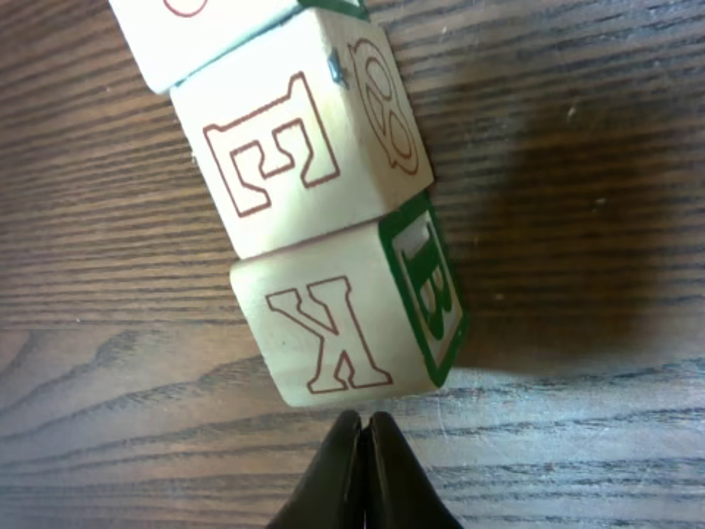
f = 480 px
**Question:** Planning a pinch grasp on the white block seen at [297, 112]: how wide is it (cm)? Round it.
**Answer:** It's about 4 centimeters across.

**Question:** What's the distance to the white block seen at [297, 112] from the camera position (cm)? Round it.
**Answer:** Estimated at 7 centimeters.

